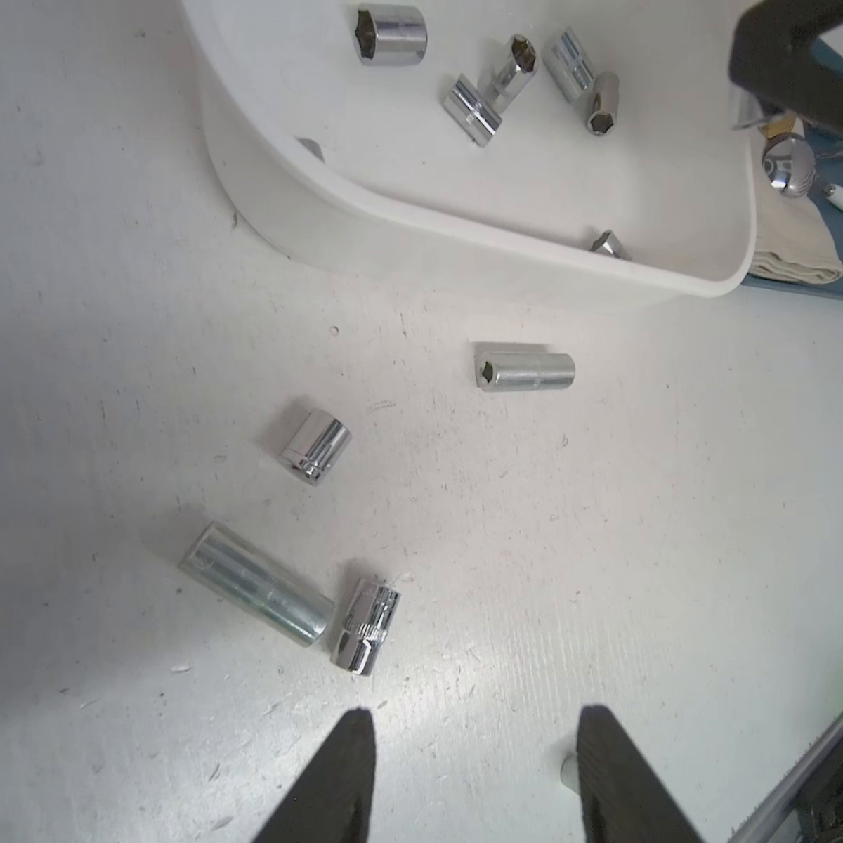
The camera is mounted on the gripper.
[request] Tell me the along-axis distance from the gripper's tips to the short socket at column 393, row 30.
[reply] about 18.6 centimeters
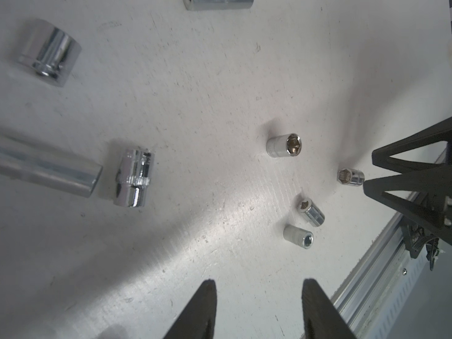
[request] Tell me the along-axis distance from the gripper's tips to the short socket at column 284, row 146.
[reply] about 7.9 centimeters
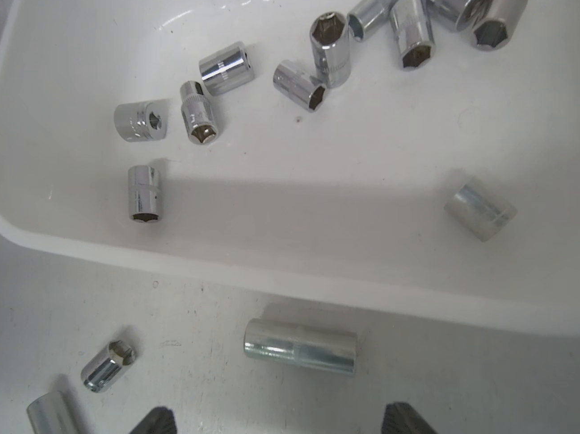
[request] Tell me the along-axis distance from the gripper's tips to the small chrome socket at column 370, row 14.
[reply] about 11.2 centimeters
